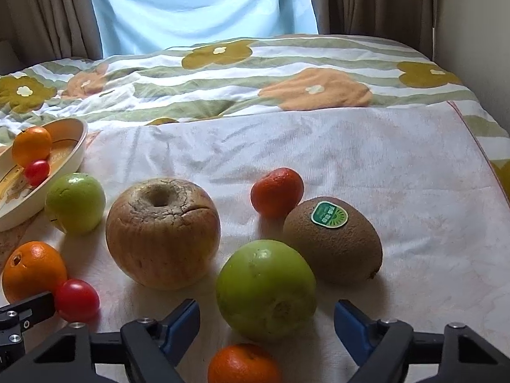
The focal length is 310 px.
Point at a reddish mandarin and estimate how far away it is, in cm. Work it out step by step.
Pixel: (278, 191)
Endpoints: (258, 212), (297, 173)
Span in the image = √((297 - 258)² + (212 - 173)²) = 55 px
Actual span ≈ 4.0 cm
Distance = focal length · actual span / span in the image = 310 · 4.0 / 55 = 22.5 cm
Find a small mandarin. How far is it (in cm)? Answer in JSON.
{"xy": [244, 366], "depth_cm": 13.7}
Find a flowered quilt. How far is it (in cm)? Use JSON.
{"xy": [219, 78], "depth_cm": 86.1}
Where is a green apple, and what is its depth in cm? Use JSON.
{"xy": [267, 288], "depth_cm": 14.6}
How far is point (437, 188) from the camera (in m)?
0.231
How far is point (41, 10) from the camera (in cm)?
98.2
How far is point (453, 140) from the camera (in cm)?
26.6
